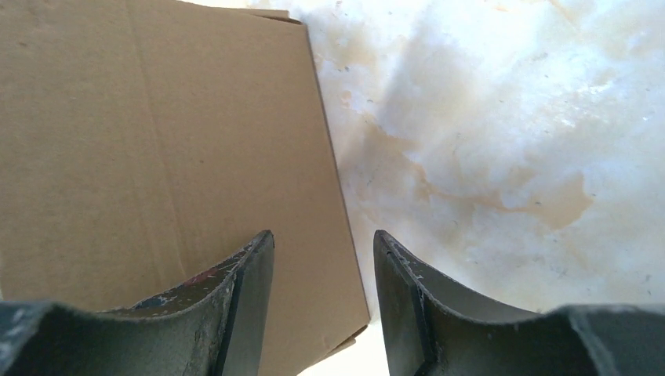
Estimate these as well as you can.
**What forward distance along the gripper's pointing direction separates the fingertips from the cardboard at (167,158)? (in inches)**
0.4 in forward.

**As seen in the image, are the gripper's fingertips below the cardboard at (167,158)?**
Yes.

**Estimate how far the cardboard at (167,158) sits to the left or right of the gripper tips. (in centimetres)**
It comes to 5.8 cm to the left.

